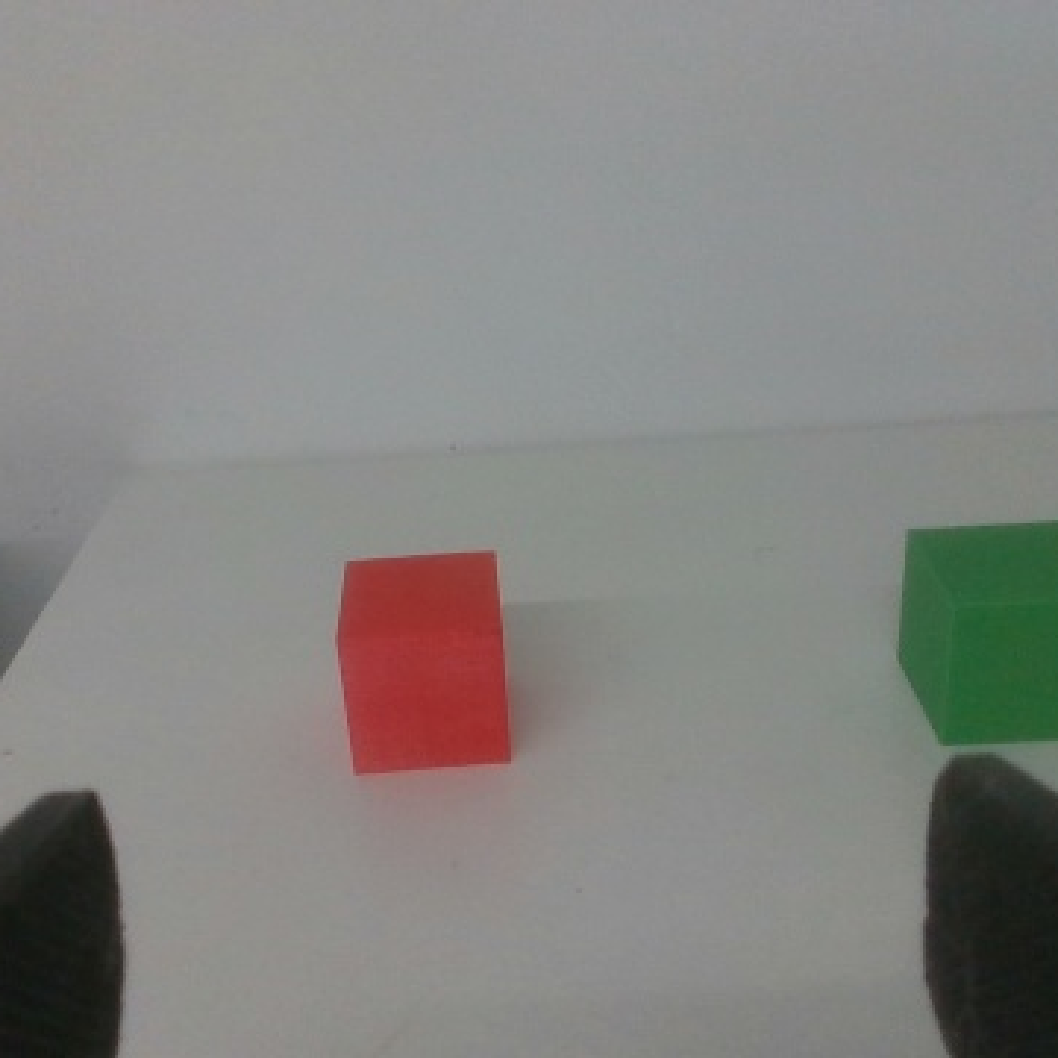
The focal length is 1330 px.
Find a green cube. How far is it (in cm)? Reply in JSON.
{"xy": [1009, 592], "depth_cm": 38.9}
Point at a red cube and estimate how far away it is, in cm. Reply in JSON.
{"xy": [421, 615], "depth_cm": 40.0}
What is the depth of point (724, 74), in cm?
57.8
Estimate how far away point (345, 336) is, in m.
0.623
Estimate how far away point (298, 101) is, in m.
0.579
